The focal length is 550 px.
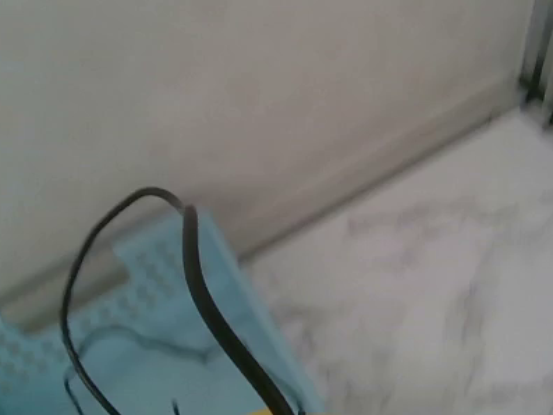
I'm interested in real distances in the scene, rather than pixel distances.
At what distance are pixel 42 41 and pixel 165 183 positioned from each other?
0.132m

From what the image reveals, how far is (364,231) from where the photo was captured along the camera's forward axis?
41.6cm

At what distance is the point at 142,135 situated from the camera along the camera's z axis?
1.103 feet

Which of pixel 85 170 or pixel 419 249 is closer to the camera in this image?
pixel 85 170

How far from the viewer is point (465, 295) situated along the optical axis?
0.372 metres

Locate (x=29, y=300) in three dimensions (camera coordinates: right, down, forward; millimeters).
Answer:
(-156, 59, 350)

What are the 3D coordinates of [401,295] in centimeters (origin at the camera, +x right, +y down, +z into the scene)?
(8.8, 6.2, 38.2)

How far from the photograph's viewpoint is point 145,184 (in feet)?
1.204

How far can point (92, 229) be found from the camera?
371 mm

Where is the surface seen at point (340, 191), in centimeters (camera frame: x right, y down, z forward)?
(5.2, -1.3, 44.4)

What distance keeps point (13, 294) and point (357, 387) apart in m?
0.238

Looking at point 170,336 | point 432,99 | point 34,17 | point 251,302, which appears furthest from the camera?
point 432,99

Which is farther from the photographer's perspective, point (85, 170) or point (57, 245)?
point (57, 245)

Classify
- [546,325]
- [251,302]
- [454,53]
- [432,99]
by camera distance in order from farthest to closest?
[432,99] → [454,53] → [546,325] → [251,302]

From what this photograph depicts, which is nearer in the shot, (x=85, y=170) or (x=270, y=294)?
(x=85, y=170)

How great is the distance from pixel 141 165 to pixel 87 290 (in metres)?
0.092

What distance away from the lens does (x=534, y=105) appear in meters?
0.460

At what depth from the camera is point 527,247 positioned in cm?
38.1

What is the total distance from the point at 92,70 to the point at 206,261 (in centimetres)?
13.9

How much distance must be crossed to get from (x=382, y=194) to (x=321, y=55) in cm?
12.6

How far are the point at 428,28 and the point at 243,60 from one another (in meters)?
0.144

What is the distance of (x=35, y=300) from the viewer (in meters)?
0.350

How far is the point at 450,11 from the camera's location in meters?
0.386
